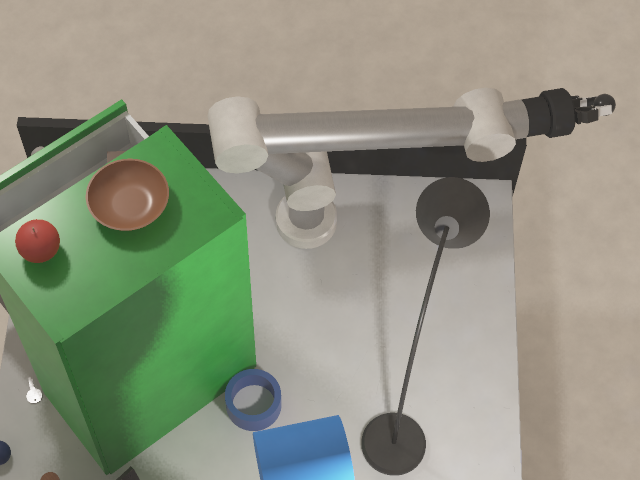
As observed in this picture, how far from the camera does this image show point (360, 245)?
101.77 inches

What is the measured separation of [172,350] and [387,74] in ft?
5.23

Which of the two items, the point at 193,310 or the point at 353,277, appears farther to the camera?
the point at 353,277

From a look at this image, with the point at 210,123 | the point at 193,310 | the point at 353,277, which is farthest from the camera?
the point at 353,277

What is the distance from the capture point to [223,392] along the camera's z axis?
8.000ft

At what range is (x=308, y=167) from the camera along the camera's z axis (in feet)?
7.88

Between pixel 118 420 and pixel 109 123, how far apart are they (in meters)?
0.49

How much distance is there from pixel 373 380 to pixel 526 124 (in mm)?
533

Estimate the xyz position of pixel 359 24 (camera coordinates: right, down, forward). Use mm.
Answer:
(106, -577, 3636)

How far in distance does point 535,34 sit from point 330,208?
1.28 m

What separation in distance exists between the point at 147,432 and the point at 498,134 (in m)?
0.79

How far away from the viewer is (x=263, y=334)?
2.49 metres

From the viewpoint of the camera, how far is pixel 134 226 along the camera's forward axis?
1.94 m

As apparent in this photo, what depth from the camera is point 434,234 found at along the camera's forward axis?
2.22m

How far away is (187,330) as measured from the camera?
6.978ft

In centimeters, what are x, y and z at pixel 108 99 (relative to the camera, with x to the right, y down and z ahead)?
(-54.7, -36.3, 351.1)

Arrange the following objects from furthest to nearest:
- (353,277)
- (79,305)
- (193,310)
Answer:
(353,277), (193,310), (79,305)

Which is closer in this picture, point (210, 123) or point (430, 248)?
point (210, 123)

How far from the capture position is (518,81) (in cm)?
355.5

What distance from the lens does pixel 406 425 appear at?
2395 millimetres

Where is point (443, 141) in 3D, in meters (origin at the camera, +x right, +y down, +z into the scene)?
(0.213, -0.170, 2.346)

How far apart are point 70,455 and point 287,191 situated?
60.0cm

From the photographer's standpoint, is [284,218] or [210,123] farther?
[284,218]
